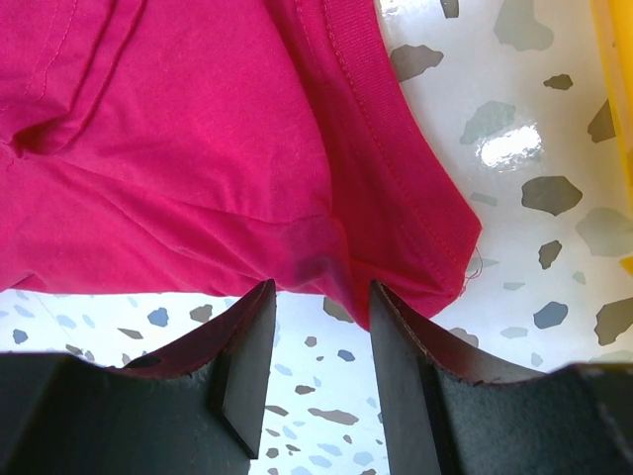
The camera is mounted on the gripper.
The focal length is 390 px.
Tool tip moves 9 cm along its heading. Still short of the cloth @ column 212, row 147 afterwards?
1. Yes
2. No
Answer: 2. No
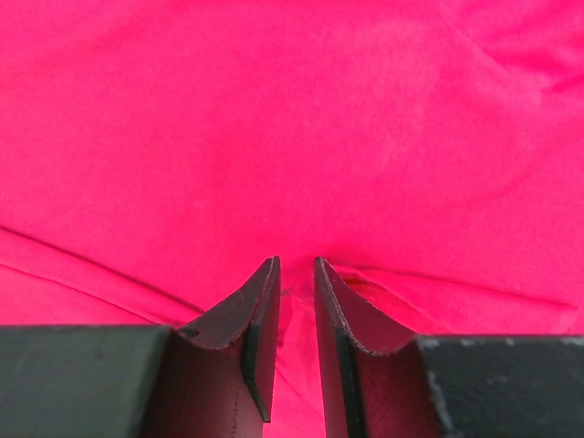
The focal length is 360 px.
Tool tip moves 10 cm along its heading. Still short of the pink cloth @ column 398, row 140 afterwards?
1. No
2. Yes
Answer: 1. No
